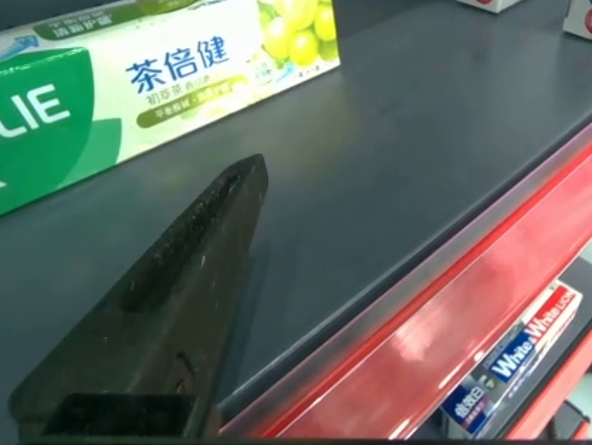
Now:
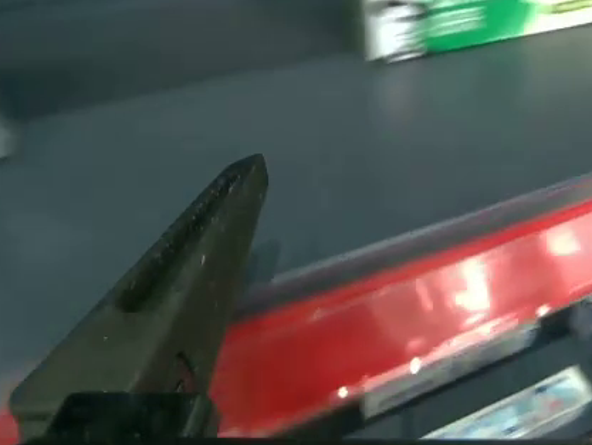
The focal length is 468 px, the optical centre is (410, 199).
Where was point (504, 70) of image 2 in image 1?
[43, 254]
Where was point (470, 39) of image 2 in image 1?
[2, 204]
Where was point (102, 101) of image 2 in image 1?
out of view
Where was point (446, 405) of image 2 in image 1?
out of view
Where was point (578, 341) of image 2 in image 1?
hidden
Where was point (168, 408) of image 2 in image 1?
on the gripper
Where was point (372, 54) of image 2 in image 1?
out of view
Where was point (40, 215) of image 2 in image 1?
out of view
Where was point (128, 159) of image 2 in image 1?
out of view
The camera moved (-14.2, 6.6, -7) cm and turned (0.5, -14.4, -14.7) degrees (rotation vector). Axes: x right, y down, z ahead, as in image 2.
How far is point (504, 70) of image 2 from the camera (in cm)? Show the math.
In image 1: (43, 254)
Lens distortion: small
Corrected for the turn = (43, 254) rotated by (-0.5, 14.4, 14.7) degrees = (202, 182)
Disparity in x = 202 - 504 = -302 px
Pixels from centre = 202 - 410 = -208 px
Depth = (focal length · move right - pixels from centre · move ahead) / disparity = (468 · (-14.2) - (-208) · (-7)) / (-302) = (-6645.6 - 1456) / (-302) = -8101.6 / (-302) = 26.8 cm
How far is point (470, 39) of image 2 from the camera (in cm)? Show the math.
In image 1: (2, 204)
Lens distortion: small
Corrected for the turn = (2, 204) rotated by (-0.5, 14.4, 14.7) degrees = (183, 133)
Disparity in x = 183 - 470 = -287 px
Pixels from centre = 183 - 410 = -227 px
Depth = (focal length · move right - pixels from centre · move ahead) / disparity = (468 · (-14.2) - (-227) · (-7)) / (-287) = (-6645.6 - 1589) / (-287) = -8234.6 / (-287) = 28.7 cm
